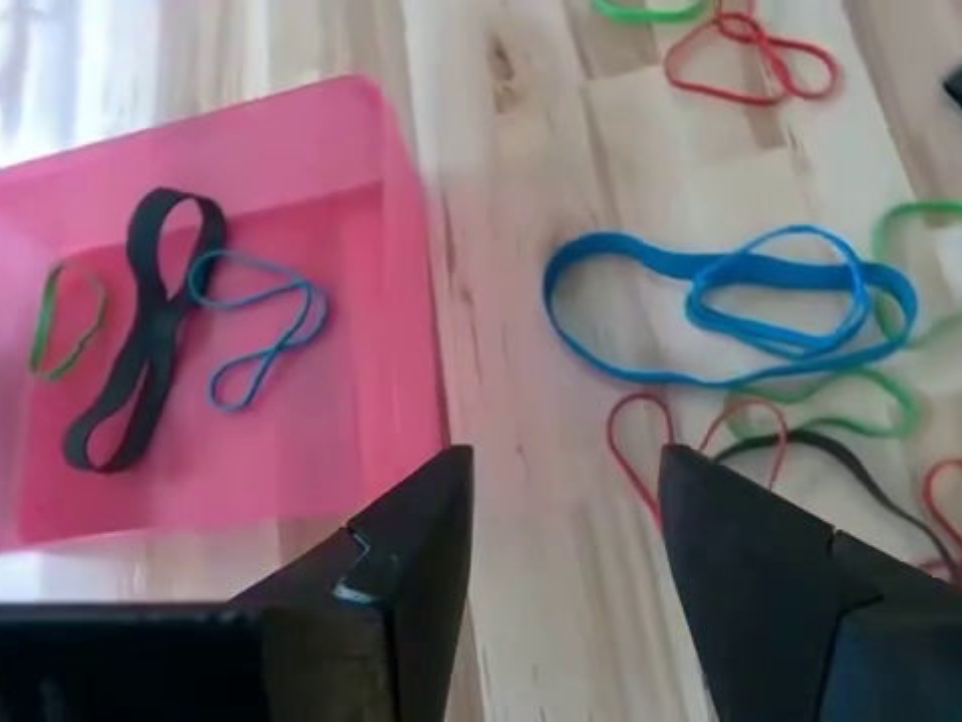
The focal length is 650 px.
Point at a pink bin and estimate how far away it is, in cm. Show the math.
Location: (295, 157)
Edge pixels: (123, 137), (164, 528)
Size in the image = sqrt((164 - 123)^2 + (528 - 137)^2) = 393 px
Real size: about 18.8 cm
Distance from the camera = focal length * real size / size in the image = 650 * 18.8 / 393 = 31.1 cm
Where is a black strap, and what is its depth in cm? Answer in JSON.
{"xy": [147, 353], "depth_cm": 33.4}
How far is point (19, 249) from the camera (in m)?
0.358
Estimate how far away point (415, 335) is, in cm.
30.8
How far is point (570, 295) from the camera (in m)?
0.303
